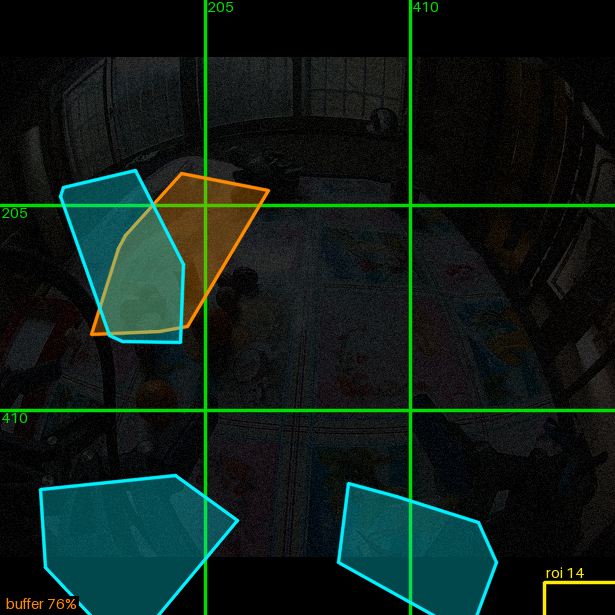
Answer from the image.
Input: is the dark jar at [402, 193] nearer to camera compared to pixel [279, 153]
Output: yep
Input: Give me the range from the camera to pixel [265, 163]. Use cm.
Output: 37.4 centimeters
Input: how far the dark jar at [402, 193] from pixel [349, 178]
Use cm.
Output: 23.8 centimeters
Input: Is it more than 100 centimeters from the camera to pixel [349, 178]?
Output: nope
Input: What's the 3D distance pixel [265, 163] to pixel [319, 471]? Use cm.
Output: 49.1 centimeters
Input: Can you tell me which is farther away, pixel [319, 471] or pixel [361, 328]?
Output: pixel [361, 328]
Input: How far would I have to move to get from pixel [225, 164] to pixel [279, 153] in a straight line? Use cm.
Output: 16.2 centimeters
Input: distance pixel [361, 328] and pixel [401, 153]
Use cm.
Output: 128.6 centimeters
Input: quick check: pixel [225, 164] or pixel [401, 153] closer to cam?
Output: pixel [225, 164]
